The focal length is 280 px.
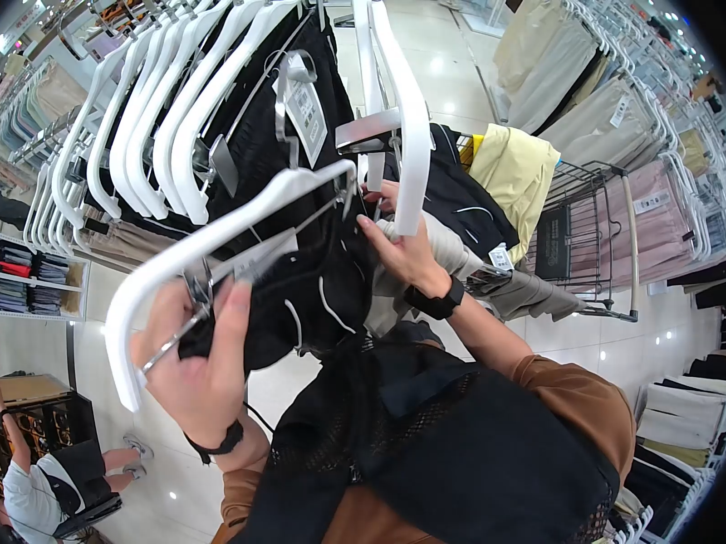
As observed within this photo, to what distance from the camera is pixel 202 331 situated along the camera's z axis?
5.34 inches

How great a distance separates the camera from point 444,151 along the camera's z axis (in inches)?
30.67

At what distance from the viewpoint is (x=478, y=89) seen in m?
1.886

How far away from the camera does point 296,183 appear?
0.672 feet

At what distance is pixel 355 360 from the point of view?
0.406m

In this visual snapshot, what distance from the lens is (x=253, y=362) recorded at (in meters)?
0.203

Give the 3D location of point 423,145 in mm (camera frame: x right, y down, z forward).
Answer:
(26, -53, 107)

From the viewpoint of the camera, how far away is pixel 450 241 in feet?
2.132

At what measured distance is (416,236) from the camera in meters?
0.331

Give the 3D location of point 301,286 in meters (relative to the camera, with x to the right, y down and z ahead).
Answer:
(-0.056, 0.013, 0.248)

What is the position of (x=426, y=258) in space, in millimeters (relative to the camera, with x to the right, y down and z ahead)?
(80, -16, 345)

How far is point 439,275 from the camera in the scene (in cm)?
35.3
